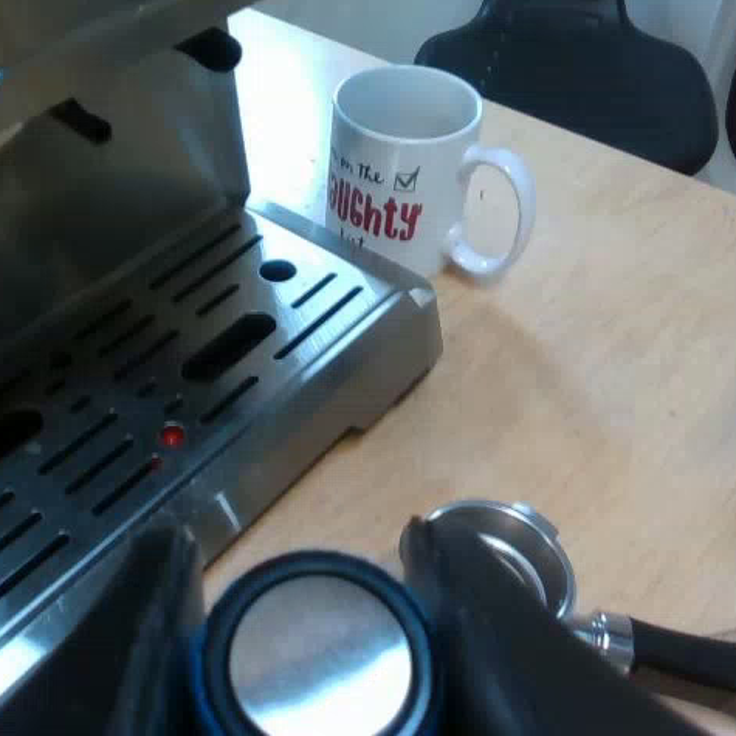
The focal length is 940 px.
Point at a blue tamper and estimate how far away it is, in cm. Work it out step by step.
Pixel: (319, 659)
Edges: (191, 643), (429, 643)
Size in the image = 429 - 191 = 238 px
True size: about 2.4 cm
Depth = focal length * true size / size in the image = 940 * 2.4 / 238 = 9.5 cm
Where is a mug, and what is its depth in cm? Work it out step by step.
Pixel: (411, 171)
Edges: (331, 166), (532, 176)
Size in the image = sqrt((532 - 331)^2 + (176 - 166)^2) = 201 px
True size: about 10.7 cm
Depth = focal length * true size / size in the image = 940 * 10.7 / 201 = 50.0 cm
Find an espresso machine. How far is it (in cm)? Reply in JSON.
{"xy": [78, 457], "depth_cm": 38.0}
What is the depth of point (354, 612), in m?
0.095
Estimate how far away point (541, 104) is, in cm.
102.0
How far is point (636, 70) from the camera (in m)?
1.060
